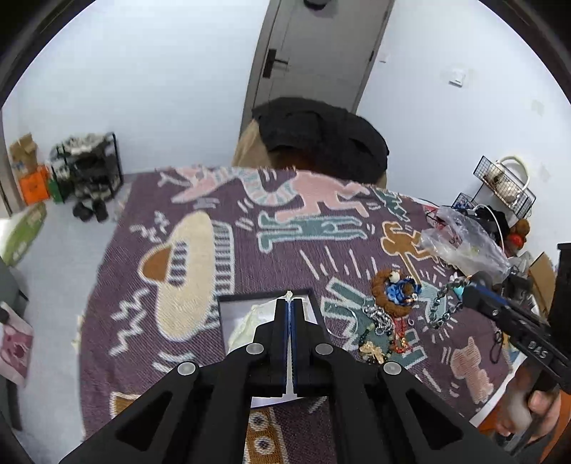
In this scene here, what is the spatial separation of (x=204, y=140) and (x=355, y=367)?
176.6 cm

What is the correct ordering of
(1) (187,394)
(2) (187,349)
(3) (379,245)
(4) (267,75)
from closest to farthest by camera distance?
(1) (187,394), (2) (187,349), (3) (379,245), (4) (267,75)

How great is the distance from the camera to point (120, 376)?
6.28 inches

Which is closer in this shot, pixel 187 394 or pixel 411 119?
pixel 187 394

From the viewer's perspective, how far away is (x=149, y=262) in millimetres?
274

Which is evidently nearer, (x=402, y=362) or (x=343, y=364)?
(x=343, y=364)

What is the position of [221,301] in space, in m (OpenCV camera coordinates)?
(-0.069, 0.055, 0.218)

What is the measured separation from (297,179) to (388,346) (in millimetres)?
383

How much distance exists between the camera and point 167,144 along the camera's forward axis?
137.8cm

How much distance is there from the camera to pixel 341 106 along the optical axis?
1477mm

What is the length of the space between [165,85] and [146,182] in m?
1.30

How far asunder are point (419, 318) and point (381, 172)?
529mm

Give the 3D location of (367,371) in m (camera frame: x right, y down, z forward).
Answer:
(0.030, 0.045, 0.068)

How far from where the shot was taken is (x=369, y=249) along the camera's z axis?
40.7 cm

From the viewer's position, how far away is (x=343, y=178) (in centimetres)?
66.5

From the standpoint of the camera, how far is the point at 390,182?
1.26 meters

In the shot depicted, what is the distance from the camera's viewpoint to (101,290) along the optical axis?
0.684 ft

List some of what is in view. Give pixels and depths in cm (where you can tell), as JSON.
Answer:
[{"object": "cream cloth pouch", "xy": [250, 319]}, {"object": "open black box", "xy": [228, 314], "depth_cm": 21.3}, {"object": "patterned purple blanket", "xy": [250, 232], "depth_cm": 36.4}]
